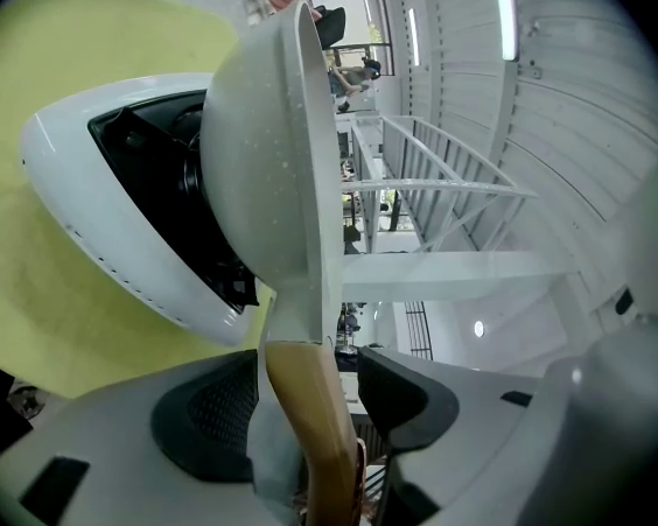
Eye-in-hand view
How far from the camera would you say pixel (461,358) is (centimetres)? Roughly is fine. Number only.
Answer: 481
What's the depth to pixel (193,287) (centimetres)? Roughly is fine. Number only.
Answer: 13
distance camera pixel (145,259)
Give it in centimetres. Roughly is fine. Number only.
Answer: 9
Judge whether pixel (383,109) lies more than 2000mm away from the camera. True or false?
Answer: true
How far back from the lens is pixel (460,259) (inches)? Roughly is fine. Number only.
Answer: 39
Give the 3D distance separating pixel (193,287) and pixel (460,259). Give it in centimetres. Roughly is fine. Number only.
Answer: 126
